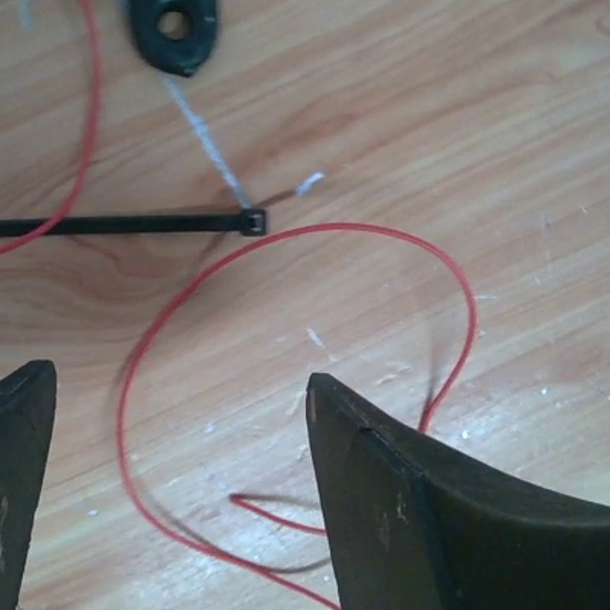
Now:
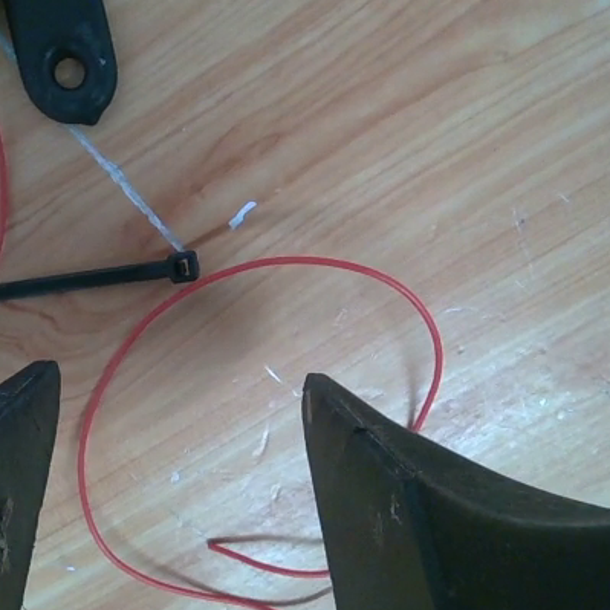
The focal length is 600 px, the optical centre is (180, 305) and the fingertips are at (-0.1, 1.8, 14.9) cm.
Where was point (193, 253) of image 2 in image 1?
[263, 211]
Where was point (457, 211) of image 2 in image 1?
[496, 208]
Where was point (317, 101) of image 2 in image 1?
[389, 90]
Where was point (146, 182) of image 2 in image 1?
[225, 140]
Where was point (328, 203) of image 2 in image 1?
[387, 184]
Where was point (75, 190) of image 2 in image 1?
[159, 137]
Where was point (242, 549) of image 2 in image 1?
[262, 505]
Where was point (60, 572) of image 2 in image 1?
[82, 515]
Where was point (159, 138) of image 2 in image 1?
[244, 101]
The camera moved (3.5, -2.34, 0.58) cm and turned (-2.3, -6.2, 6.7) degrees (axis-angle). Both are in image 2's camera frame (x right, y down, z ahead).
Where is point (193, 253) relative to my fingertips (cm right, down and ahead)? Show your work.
Same point in image 1: (263, 211)
Lens distortion: small
Without the rotation = (263, 211) rotated by (2.3, 6.2, -6.7) degrees = (318, 171)
Parallax in x = 318 − 193 = 125 px
Pixels from centre = 318 − 180 = 138 px
Depth = (focal length × move right − pixels from centre × move ahead) ÷ parallax = (600 × 3.5 − 138 × 0.58) ÷ 125 = (2100 − 80.04) ÷ 125 = 2019.96 ÷ 125 = 16.2 cm
Right of the camera = (x − centre x) × depth ÷ focal length = (193 − 180) × 16.2 ÷ 600 = 0.4 cm
Down from the camera = (y − centre y) × depth ÷ focal length = (253 − 305) × 16.2 ÷ 600 = -1.4 cm
From the fingertips = (right, down, depth) − fingertips = (0.4, -1.4, 16.2) − (-0.1, 1.8, 14.9) = (0.5, -3.2, 1.3) cm
Between the fingers? no
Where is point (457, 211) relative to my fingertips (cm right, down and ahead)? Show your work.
Same point in image 1: (496, 208)
Lens distortion: small
Without the rotation = (496, 208) rotated by (2.3, 6.2, -6.7) degrees = (571, 133)
Parallax in x = 571 − 457 = 114 px
Pixels from centre = 571 − 180 = 391 px
Depth = (focal length × move right − pixels from centre × move ahead) ÷ parallax = (600 × 3.5 − 391 × 0.58) ÷ 114 = (2100 − 226.78) ÷ 114 = 1873.22 ÷ 114 = 16.4 cm
Right of the camera = (x − centre x) × depth ÷ focal length = (457 − 180) × 16.4 ÷ 600 = 7.6 cm
Down from the camera = (y − centre y) × depth ÷ focal length = (211 − 305) × 16.4 ÷ 600 = -2.6 cm
From the fingertips = (right, down, depth) − fingertips = (7.6, -2.6, 16.4) − (-0.1, 1.8, 14.9) = (7.7, -4.4, 1.5) cm
Between the fingers? no
